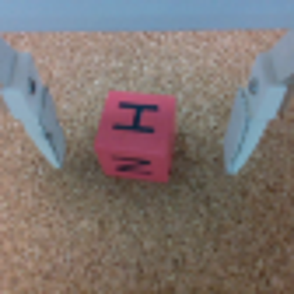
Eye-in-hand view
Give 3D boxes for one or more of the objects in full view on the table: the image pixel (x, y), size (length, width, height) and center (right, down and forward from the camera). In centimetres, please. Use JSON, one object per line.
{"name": "red letter cube", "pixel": [134, 138], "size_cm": [3.7, 3.1, 4.4], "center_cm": [-0.4, -0.2, 19.1]}

